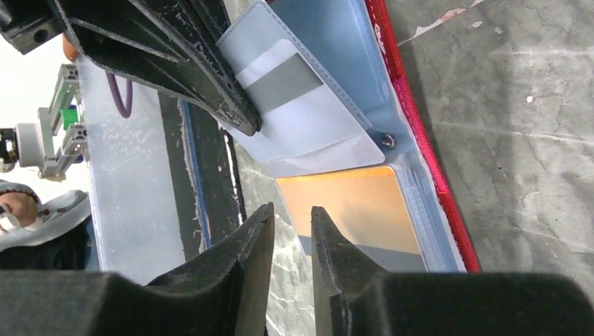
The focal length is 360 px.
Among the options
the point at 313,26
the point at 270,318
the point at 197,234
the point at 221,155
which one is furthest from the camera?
the point at 197,234

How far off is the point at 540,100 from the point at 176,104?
30.6 centimetres

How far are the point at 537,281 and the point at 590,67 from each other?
0.118 m

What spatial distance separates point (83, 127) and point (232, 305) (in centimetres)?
74.0

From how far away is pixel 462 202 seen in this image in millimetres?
150

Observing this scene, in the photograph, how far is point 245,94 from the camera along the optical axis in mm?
145

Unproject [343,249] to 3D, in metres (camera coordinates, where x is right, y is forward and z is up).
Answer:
(0.012, 0.095, -0.021)

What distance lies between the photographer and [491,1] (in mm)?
136

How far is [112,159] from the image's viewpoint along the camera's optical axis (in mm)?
556

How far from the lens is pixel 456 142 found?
0.493 feet

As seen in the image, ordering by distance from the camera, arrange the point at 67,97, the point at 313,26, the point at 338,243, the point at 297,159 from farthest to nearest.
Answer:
the point at 67,97 > the point at 297,159 > the point at 313,26 > the point at 338,243

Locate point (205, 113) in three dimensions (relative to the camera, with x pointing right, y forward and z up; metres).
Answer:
(-0.080, 0.319, 0.047)

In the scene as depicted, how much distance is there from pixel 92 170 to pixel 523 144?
0.722 meters

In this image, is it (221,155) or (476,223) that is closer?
(476,223)

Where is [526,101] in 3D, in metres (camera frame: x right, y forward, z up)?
(0.084, 0.129, 0.024)

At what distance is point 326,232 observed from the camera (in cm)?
10.9

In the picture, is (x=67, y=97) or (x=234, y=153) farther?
(x=67, y=97)

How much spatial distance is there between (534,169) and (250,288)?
0.357 ft

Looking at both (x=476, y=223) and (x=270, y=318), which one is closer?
(x=476, y=223)

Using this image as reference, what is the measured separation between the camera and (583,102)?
0.116 metres

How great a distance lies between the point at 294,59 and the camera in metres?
0.119

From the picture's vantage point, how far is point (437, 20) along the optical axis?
0.152m

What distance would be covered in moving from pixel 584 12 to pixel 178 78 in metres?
0.151
